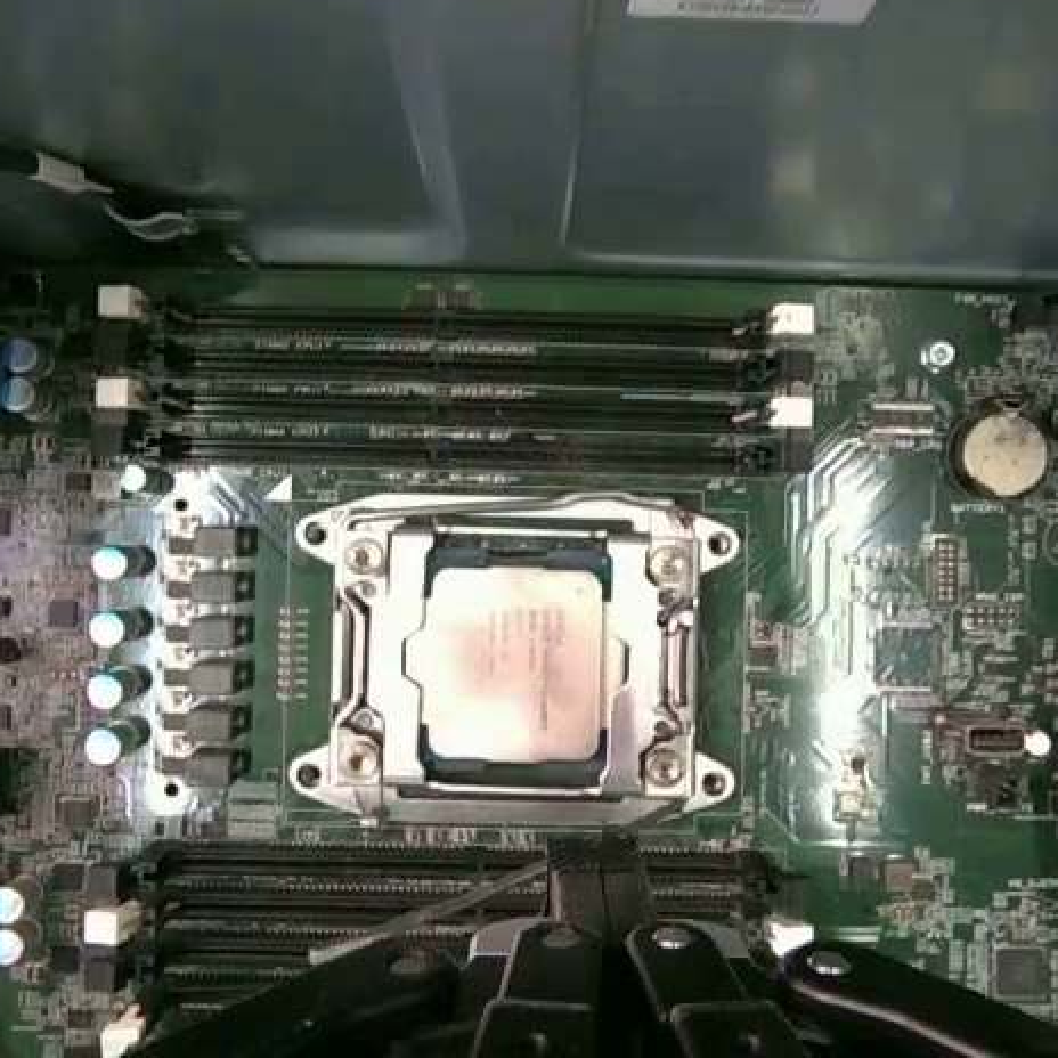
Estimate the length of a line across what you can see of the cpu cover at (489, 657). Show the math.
Physical size ≈ 8.2 cm
Opposite edges: (334, 655), (696, 662)
Apparent size = √((696 − 334)² + (662 − 655)²) = 362 px
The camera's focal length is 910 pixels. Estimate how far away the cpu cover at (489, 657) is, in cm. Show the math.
Distance from the camera = focal length × physical size ÷ apparent size = 910 × 8.2 ÷ 362 = 20.6 cm
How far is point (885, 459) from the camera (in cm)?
21.5
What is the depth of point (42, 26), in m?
0.122
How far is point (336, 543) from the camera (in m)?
0.207
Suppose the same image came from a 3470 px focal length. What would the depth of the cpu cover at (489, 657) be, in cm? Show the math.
Distance from the camera = focal length × physical size ÷ apparent size = 3470 × 8.2 ÷ 362 = 78.6 cm
